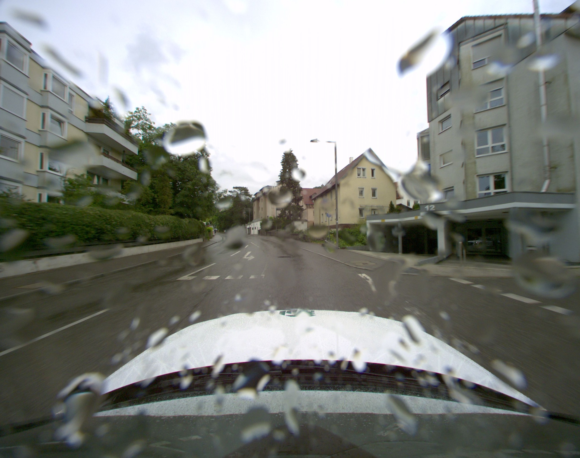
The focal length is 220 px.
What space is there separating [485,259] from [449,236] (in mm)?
2299

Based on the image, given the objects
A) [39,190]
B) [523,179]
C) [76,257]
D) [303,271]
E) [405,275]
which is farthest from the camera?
[39,190]

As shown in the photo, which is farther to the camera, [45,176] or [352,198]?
[352,198]

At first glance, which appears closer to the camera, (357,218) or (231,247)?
(231,247)

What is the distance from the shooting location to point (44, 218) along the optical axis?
755 centimetres

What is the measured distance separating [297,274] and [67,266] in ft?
29.8

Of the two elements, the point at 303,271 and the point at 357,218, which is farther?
the point at 357,218

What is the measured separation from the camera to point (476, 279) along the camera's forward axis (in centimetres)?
565

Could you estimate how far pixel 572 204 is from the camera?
9906 mm

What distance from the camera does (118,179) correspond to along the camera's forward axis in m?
22.2

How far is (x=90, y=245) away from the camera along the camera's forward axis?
31.4 ft

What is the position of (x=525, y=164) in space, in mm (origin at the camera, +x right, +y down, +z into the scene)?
(12468, -3335, 11671)

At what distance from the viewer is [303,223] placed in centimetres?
4036

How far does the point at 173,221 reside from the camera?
17.2m

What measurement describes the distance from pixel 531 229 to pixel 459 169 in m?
5.85

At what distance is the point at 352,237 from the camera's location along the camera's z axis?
696 inches

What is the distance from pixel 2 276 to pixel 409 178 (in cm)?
7152

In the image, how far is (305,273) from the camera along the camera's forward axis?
748 cm

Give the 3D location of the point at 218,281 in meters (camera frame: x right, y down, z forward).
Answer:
(-2.31, 1.63, 6.61)

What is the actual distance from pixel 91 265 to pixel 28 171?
10850mm

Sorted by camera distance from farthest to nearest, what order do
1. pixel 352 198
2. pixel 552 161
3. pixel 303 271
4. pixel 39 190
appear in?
pixel 352 198, pixel 39 190, pixel 552 161, pixel 303 271

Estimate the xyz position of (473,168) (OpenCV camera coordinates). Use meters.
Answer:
(10.90, -3.54, 13.21)

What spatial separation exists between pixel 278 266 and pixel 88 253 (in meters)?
8.51
